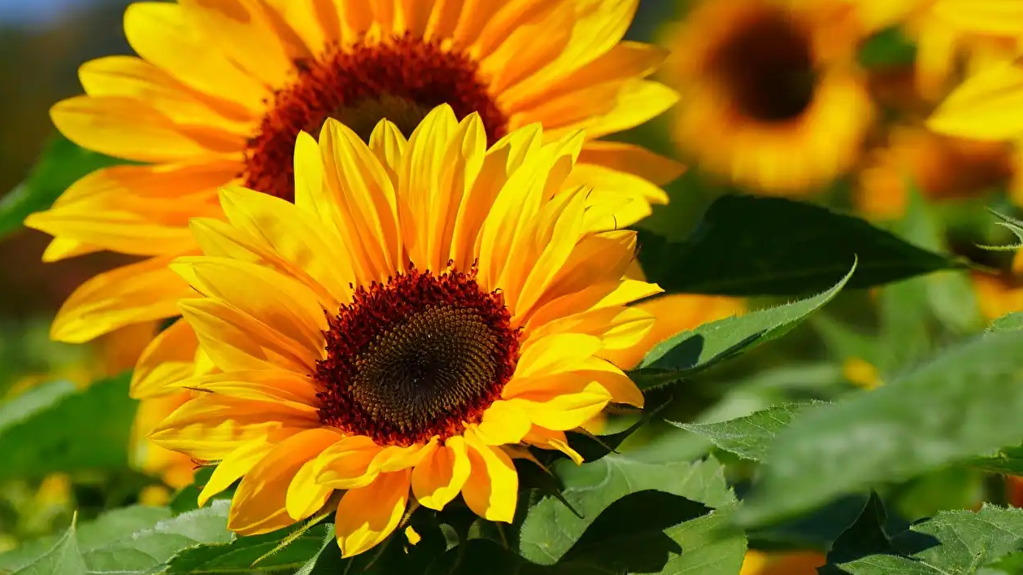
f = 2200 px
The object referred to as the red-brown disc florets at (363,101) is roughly 5.9 cm long.
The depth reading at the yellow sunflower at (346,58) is 54.3 cm.
